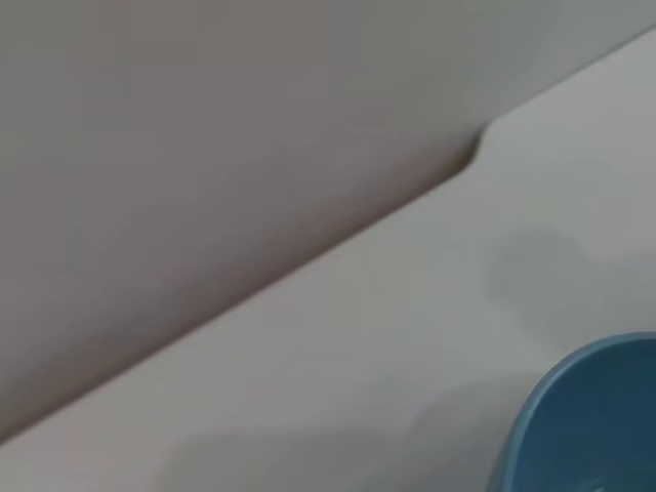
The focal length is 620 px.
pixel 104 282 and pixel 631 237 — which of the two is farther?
pixel 631 237

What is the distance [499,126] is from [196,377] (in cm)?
26.2

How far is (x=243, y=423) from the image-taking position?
292mm

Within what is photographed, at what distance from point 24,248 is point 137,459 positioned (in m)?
0.105

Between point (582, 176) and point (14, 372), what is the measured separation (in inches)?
13.25

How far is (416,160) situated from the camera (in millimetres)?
397

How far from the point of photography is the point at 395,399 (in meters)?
0.297

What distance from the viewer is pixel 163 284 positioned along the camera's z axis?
0.320 meters

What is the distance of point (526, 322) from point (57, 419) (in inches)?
9.22

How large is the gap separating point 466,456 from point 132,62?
8.45 inches

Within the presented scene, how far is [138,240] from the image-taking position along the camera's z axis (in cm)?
29.0

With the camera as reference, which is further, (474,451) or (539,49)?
(539,49)

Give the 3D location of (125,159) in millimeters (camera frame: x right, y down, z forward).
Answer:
(-80, -37, 258)

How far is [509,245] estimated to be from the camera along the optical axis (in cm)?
35.7

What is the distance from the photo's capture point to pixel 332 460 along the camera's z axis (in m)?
0.279

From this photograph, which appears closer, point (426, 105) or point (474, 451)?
point (474, 451)

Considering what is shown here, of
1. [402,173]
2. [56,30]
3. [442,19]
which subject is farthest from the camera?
[402,173]

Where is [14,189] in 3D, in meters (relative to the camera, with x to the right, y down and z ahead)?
(-0.114, -0.022, 0.235)

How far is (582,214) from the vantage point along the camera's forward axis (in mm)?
371

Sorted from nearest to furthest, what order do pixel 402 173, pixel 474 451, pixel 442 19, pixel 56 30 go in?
pixel 56 30 → pixel 474 451 → pixel 442 19 → pixel 402 173

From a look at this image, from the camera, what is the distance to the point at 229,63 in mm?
261

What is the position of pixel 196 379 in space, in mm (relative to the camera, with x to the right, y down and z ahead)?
(-61, 64, 307)

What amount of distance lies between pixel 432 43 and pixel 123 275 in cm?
20.0
